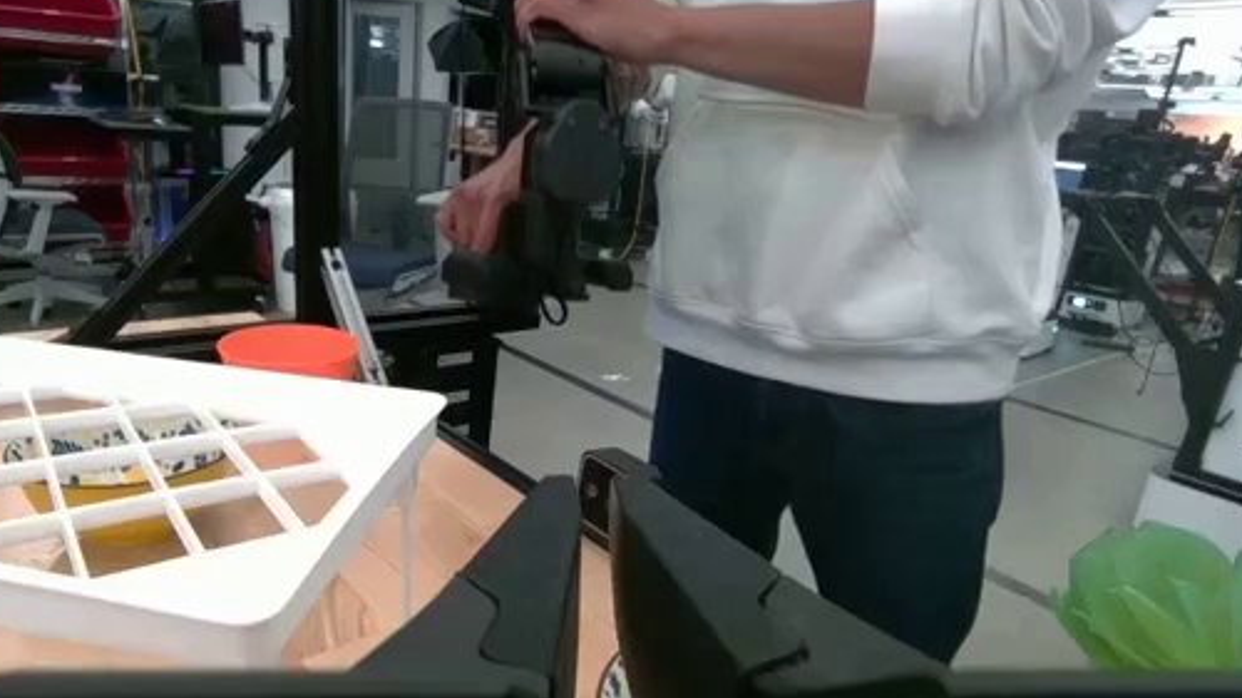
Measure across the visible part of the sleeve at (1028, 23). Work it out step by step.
True size: about 17.1 cm
Opposite edges: (875, 23), (1141, 23)
Size in the image = 1141 - 875 = 266 px
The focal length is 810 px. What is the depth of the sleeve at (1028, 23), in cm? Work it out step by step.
Depth = focal length * true size / size in the image = 810 * 17.1 / 266 = 52.1 cm
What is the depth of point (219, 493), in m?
0.217
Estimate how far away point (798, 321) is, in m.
0.627
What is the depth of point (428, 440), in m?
0.265
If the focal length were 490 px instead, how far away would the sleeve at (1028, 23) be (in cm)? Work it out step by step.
Depth = focal length * true size / size in the image = 490 * 17.1 / 266 = 31.5 cm
